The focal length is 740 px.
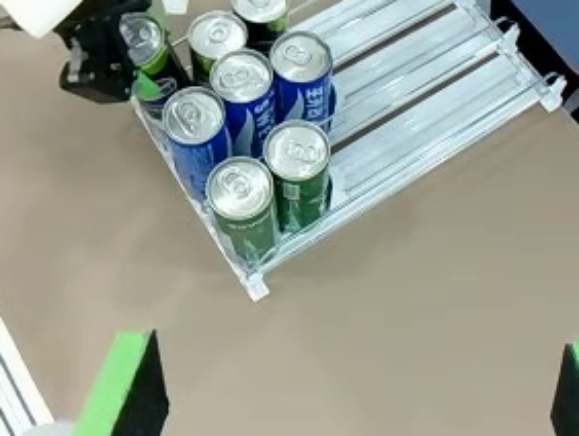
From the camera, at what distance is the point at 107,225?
70.8cm

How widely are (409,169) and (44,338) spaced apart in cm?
38.8

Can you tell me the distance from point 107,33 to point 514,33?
1.445 feet

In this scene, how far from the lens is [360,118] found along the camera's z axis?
0.732m

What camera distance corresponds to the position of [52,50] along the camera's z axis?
778 millimetres

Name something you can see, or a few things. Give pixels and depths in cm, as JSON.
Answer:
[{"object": "black can", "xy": [140, 38], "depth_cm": 57.5}, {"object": "part-filled dispenser", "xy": [417, 58], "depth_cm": 75.5}, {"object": "table", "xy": [514, 313], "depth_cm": 66.2}]

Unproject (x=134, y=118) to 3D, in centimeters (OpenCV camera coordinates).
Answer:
(-16.1, -10.0, 74.5)

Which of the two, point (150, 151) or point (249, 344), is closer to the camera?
point (249, 344)

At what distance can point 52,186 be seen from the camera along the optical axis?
2.377ft

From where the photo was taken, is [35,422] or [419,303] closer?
[419,303]

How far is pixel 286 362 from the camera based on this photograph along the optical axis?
65.7 cm

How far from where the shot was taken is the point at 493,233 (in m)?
0.689

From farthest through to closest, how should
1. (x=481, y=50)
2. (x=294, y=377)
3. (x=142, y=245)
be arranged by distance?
(x=481, y=50) → (x=142, y=245) → (x=294, y=377)

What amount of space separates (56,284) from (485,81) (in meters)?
0.480

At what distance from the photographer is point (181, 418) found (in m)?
0.643

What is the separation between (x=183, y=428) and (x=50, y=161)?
301mm

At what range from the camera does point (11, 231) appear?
0.709 m

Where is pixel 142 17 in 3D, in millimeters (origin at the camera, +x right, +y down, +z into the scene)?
(-122, -161, 580)
